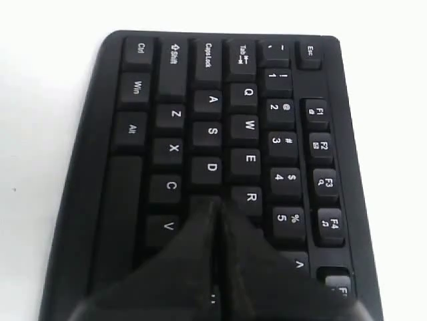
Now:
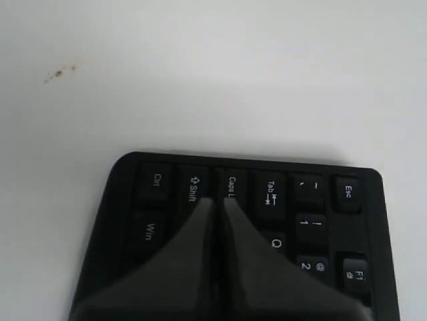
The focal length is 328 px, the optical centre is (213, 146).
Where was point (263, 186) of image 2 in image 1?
[236, 48]
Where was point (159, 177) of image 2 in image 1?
[142, 46]
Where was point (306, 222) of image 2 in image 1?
[274, 75]
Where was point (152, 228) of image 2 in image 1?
[138, 84]
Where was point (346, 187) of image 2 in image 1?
[308, 47]
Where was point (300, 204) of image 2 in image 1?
[269, 62]
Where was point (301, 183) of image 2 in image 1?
[270, 46]
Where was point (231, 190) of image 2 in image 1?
[207, 54]
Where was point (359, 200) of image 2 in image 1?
[320, 58]
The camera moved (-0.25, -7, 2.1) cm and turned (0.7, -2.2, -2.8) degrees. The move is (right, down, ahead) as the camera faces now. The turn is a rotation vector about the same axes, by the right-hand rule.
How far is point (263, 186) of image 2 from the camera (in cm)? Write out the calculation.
Same point in image 1: (236, 48)
Lens distortion: small
Corrected for the turn = (236, 48) rotated by (-0.7, 2.2, 2.8) degrees = (253, 54)
Parallax in y = 54 − 186 = -132 px
Pixels from centre = 54 − 146 = -92 px
Depth = (focal length × move down − pixels from centre × move ahead) / parallax = (328 × (-7) − (-92) × 2.1) / (-132) = (-2296 − (-193.2)) / (-132) = -2102.8 / (-132) = 15.9 cm
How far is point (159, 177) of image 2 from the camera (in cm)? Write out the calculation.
Same point in image 1: (142, 46)
Lens distortion: small
Corrected for the turn = (142, 46) rotated by (-0.7, 2.2, 2.8) degrees = (160, 48)
Parallax in y = 48 − 177 = -129 px
Pixels from centre = 48 − 146 = -98 px
Depth = (focal length × move down − pixels from centre × move ahead) / parallax = (328 × (-7) − (-98) × 2.1) / (-129) = (-2296 − (-205.8)) / (-129) = -2090.2 / (-129) = 16.2 cm
